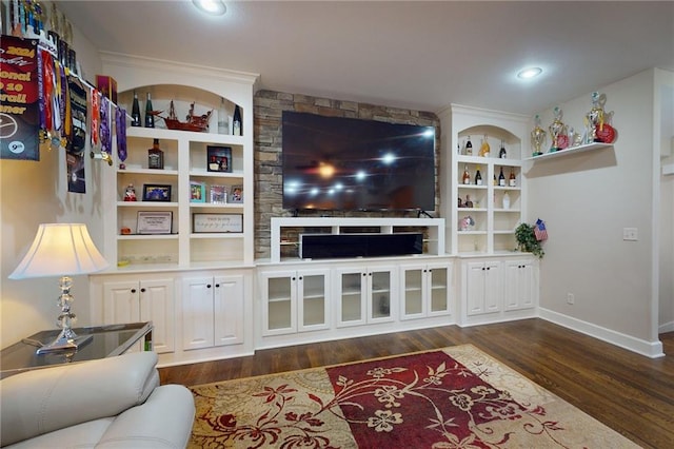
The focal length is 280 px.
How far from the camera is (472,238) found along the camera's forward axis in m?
3.88

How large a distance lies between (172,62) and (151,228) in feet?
4.91

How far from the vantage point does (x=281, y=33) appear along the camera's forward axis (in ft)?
6.86

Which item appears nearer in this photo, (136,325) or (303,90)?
(136,325)

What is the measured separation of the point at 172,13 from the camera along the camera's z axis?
1.88 meters

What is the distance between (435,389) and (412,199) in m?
2.03

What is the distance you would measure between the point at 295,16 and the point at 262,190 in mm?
1618

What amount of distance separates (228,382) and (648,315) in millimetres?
3779

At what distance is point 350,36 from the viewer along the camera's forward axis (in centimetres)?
211

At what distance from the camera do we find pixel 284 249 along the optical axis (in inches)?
124

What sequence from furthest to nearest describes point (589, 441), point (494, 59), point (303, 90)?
point (303, 90) → point (494, 59) → point (589, 441)

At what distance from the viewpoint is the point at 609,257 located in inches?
115

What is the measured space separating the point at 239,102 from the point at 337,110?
1146 millimetres

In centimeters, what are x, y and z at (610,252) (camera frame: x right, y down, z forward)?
(283, 29, 291)

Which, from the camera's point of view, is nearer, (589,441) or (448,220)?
(589,441)

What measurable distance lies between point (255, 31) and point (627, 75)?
3.42 m

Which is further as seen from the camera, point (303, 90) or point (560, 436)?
point (303, 90)

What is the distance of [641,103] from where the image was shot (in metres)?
2.63

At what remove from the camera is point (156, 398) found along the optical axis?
44.3 inches

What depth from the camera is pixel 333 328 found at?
2965 millimetres

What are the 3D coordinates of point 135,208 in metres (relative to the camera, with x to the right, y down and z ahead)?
(-1.90, -0.15, 2.64)

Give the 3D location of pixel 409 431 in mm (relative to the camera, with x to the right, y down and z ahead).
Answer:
(426, 1222, 1659)

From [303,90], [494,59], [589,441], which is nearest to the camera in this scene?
[589,441]
